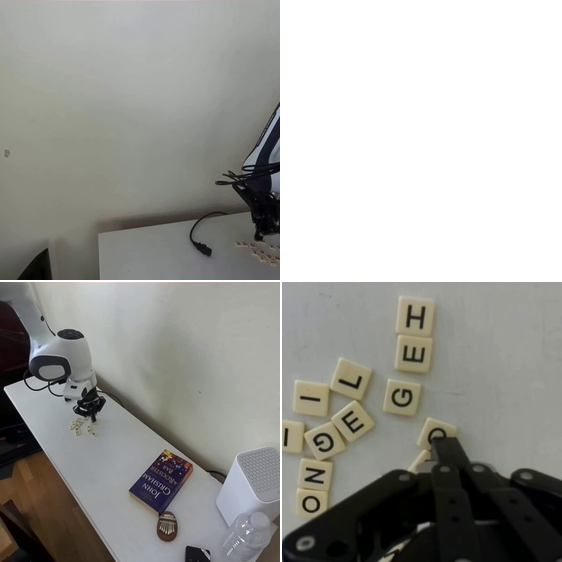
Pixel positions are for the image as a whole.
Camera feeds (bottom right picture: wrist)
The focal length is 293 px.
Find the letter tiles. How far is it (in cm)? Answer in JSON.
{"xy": [353, 421], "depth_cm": 16.8}
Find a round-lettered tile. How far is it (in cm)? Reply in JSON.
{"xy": [433, 430], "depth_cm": 17.6}
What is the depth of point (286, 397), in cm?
16.7
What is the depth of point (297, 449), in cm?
17.2
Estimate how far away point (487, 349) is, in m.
0.165
